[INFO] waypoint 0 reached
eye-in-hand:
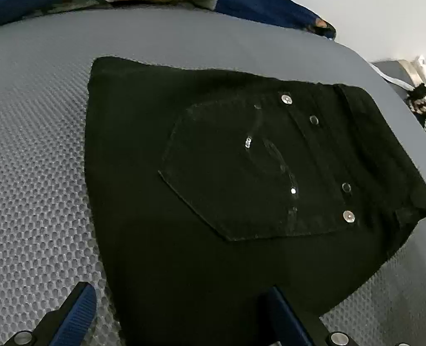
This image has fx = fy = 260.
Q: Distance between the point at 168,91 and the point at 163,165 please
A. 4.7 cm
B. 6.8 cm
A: B.
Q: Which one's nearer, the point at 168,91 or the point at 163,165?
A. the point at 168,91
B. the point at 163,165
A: B.
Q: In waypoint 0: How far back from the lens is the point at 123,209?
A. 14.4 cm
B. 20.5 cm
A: A.
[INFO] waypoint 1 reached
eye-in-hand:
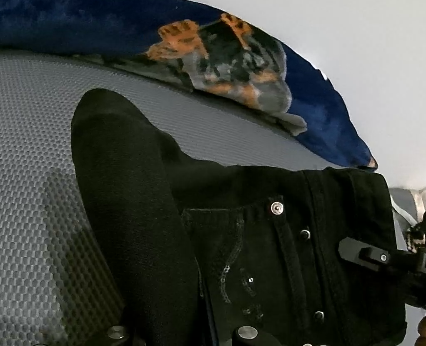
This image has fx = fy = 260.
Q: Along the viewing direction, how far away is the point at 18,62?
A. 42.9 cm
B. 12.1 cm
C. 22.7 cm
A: C.
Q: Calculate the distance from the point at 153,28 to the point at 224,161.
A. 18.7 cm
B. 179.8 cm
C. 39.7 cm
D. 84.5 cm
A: A.
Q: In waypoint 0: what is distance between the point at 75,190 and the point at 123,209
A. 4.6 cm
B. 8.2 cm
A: A.
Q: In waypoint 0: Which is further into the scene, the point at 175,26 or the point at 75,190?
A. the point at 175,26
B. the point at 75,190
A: A.
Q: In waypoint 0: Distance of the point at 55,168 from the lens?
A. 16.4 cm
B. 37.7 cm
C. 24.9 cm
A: A.
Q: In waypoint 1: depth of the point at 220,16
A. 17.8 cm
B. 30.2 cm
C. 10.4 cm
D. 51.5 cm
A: B.
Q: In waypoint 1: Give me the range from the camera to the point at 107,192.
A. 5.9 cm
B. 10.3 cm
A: B.
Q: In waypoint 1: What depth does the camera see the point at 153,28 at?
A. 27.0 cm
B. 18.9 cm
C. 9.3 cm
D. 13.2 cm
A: A.
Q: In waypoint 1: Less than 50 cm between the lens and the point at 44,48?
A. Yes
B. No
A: A.
